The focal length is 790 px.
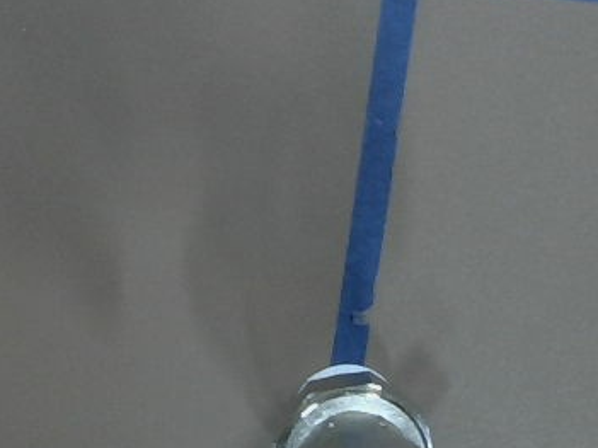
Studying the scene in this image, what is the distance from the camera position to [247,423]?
241mm

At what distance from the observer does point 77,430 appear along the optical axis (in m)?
0.242

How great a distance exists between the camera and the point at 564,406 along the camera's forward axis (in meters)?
0.237

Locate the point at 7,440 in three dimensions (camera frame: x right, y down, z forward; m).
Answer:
(-0.088, 0.066, 0.243)

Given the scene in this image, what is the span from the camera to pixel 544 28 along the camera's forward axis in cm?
22.2

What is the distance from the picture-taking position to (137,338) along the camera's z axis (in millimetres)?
238

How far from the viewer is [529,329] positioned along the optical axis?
23.5cm

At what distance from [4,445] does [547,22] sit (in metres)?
0.204

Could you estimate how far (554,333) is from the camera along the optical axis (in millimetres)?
235

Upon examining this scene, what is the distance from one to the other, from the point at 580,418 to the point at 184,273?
125mm

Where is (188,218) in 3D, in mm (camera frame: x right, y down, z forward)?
(-33, -2, 232)

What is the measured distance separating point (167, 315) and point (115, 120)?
0.060 m

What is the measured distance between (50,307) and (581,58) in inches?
6.74

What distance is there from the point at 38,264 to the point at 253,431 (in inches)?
3.20

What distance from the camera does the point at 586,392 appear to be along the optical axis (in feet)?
0.777

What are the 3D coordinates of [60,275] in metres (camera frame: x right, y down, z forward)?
(-0.071, 0.015, 0.236)

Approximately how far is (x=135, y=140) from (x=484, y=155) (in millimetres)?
102

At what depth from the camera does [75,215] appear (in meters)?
0.233
